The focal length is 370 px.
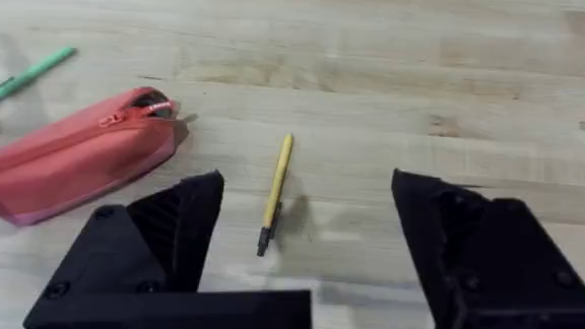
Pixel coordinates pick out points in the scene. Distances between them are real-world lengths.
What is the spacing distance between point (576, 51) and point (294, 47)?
357mm

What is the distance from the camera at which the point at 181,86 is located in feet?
1.55

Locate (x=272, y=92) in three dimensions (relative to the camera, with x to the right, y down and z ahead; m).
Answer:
(-0.025, -0.090, 0.464)

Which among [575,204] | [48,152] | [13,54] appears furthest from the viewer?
[13,54]

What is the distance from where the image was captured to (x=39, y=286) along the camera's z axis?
44.0 cm

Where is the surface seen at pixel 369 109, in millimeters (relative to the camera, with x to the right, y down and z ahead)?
(95, -68, 453)

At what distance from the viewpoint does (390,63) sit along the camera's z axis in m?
0.46

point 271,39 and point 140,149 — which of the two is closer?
point 140,149

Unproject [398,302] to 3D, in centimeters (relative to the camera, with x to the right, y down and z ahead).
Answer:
(11.8, 15.3, 41.5)

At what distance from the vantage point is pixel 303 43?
47.3 centimetres

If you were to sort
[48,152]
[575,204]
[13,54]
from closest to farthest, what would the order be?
[48,152]
[575,204]
[13,54]

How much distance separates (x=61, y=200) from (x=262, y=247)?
229mm

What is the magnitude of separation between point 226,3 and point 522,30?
0.39 metres

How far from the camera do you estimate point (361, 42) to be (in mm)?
469

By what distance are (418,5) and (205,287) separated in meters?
0.44

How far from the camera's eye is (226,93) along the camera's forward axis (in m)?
0.47

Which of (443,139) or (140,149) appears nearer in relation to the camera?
(140,149)

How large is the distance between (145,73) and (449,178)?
398 millimetres

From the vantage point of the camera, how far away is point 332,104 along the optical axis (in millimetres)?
457

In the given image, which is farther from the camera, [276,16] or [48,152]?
[276,16]

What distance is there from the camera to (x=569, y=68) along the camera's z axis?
449 mm

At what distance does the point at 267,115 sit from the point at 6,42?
0.36 m

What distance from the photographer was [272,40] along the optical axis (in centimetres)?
47.6
